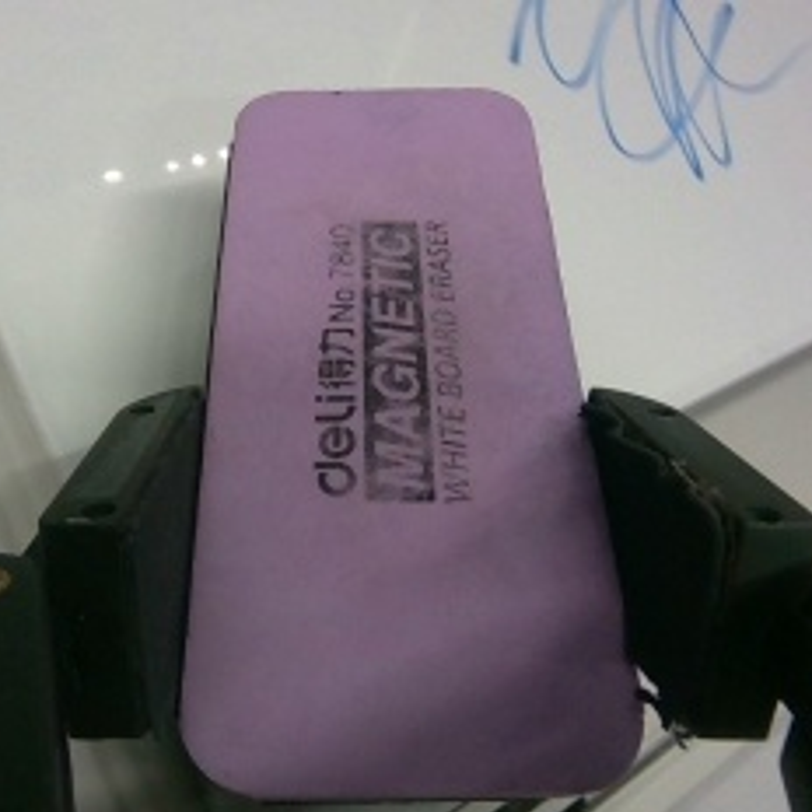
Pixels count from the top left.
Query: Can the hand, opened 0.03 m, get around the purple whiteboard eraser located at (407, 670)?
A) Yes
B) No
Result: B) No
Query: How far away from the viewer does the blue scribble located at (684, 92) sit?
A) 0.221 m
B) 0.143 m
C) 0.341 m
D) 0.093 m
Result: A) 0.221 m
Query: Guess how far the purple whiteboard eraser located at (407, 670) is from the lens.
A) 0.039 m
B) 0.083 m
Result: B) 0.083 m
